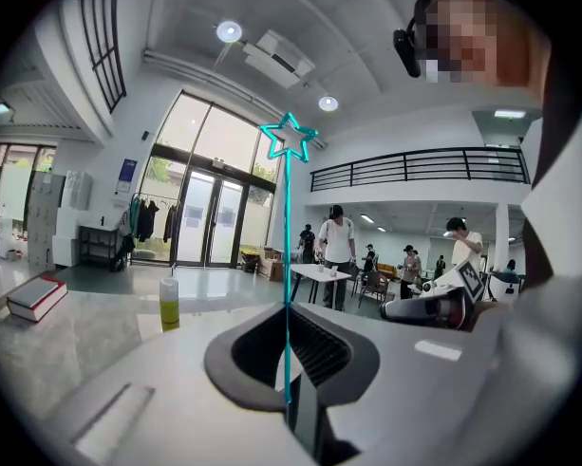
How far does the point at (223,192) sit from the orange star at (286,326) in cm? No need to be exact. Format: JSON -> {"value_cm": null}
